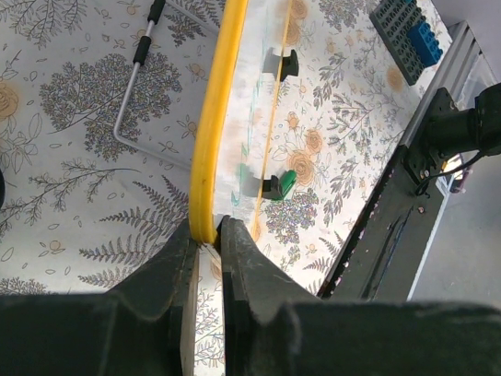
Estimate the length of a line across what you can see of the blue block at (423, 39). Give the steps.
Real span ≈ 6.8 cm
Endpoints: (415, 25), (436, 63)
Span in the image = sqrt((436 - 415)^2 + (63 - 25)^2) = 43 px
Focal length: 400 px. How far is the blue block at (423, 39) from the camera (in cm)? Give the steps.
Distance from the camera = focal length * real span / span in the image = 400 * 6.8 / 43 = 63.3 cm
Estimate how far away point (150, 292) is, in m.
0.078
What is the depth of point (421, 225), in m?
0.575
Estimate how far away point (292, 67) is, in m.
0.435
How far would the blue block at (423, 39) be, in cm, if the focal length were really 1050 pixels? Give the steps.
Distance from the camera = focal length * real span / span in the image = 1050 * 6.8 / 43 = 166.0 cm
